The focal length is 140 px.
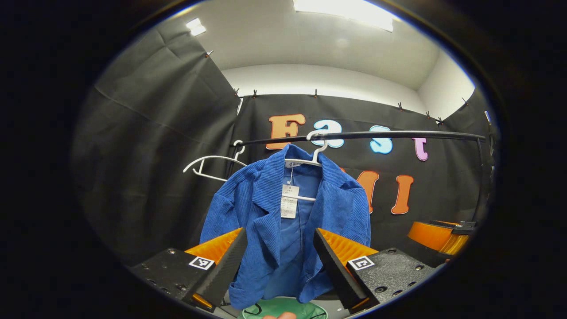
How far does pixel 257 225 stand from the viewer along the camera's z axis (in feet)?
0.819

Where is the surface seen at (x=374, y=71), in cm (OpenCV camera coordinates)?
(157.3, -175.8, 154.4)

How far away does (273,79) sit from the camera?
1925 mm

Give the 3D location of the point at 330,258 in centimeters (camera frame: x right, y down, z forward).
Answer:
(3.9, 9.0, 8.6)

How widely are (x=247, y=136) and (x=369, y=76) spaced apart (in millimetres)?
2292

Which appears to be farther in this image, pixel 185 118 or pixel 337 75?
pixel 337 75

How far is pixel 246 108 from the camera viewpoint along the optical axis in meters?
1.144

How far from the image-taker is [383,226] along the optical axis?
655 millimetres

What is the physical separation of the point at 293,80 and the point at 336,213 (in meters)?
2.271

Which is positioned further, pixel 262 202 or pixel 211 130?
pixel 211 130

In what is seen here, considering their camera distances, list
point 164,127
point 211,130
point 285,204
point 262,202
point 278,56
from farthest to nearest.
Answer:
point 278,56 → point 211,130 → point 164,127 → point 285,204 → point 262,202

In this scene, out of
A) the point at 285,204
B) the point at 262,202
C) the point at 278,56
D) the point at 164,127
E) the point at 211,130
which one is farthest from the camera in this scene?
the point at 278,56

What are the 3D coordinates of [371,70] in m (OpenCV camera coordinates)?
(1.516, -1.762, 1.565)

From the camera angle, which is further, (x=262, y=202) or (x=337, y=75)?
(x=337, y=75)

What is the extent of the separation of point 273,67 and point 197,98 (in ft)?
6.441

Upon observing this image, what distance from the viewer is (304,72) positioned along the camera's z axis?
189.9cm

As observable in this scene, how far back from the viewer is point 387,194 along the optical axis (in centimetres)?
71.5

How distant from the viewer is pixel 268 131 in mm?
1021

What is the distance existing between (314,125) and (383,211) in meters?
0.832

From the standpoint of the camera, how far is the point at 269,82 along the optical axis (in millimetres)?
1921

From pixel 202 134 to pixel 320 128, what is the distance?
782 mm

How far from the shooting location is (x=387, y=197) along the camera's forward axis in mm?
709

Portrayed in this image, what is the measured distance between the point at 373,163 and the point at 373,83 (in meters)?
1.895
